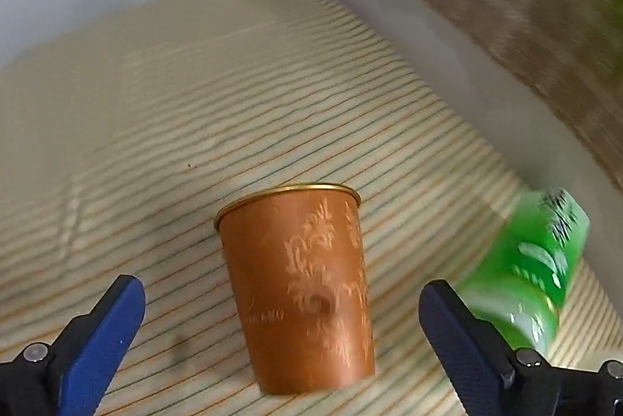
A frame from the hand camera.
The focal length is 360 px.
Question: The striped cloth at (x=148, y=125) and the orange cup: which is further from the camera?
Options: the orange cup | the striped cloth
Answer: the striped cloth

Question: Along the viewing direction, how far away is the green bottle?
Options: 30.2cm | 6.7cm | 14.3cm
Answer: 14.3cm

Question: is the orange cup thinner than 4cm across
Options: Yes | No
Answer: No

